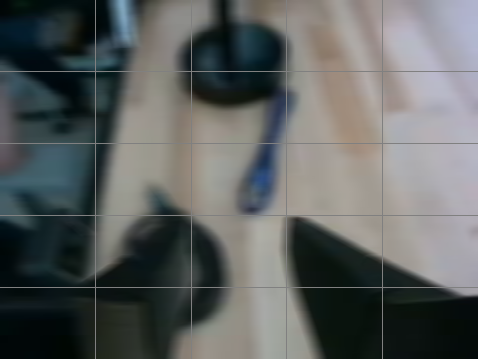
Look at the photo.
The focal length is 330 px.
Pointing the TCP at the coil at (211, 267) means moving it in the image down.
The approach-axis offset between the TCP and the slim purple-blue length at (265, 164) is 7.6 inches.
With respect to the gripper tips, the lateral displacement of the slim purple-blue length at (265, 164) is 1.5 inches right.
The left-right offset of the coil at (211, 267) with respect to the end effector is 0.5 inches left.
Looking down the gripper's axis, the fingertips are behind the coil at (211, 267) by 4.7 inches.
